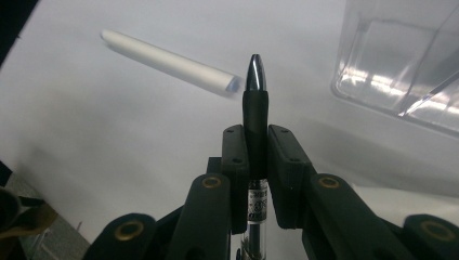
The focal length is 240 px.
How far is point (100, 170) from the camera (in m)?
0.201
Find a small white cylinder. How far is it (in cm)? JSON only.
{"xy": [212, 79], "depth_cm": 17.0}
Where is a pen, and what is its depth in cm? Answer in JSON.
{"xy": [256, 101], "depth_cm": 8.6}
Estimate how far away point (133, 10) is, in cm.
22.6
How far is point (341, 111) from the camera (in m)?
0.148
